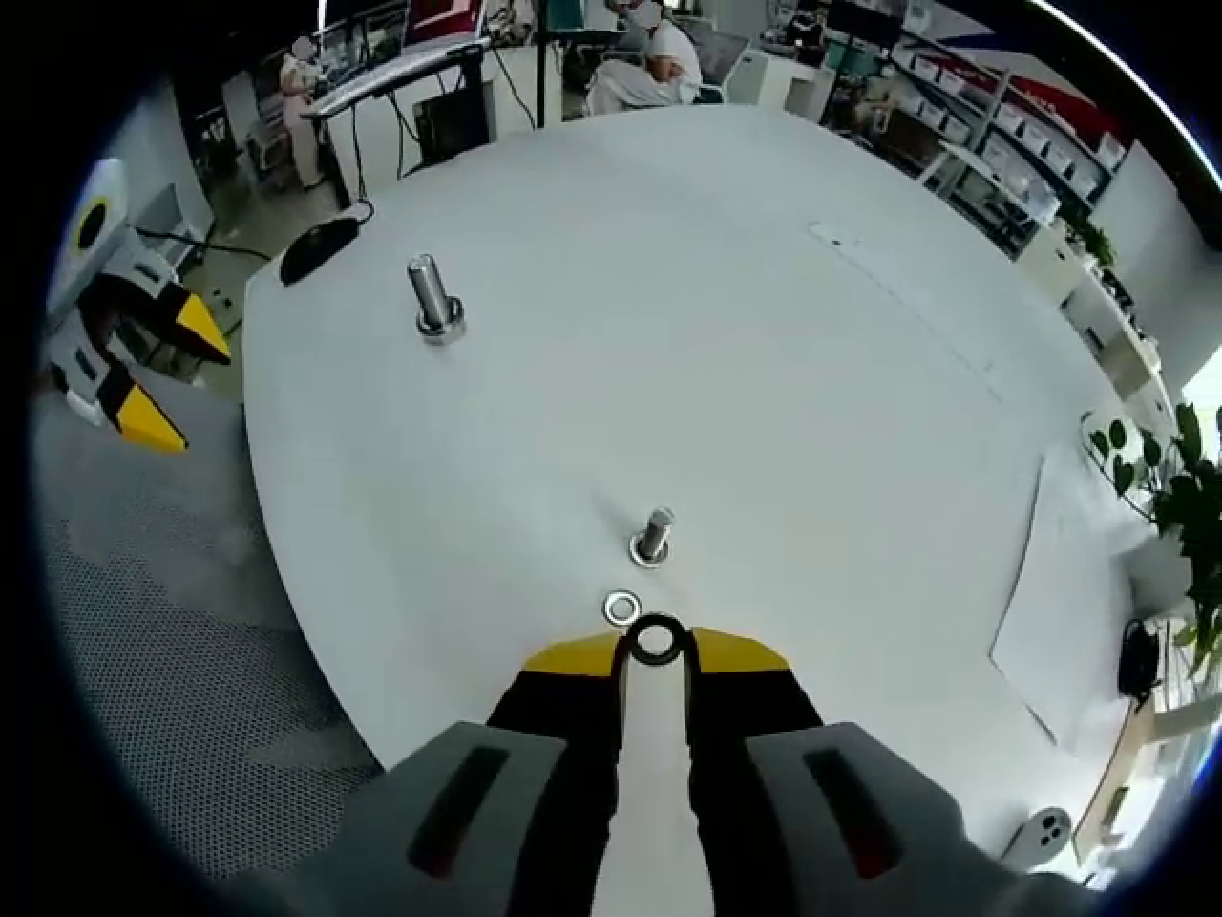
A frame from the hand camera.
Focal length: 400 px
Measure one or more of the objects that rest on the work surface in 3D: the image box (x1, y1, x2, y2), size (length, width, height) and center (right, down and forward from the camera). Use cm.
silver metal bolt: [630, 508, 674, 569]; [1.8, 1.3, 6.0]; [1.9, 3.9, 18.3] cm

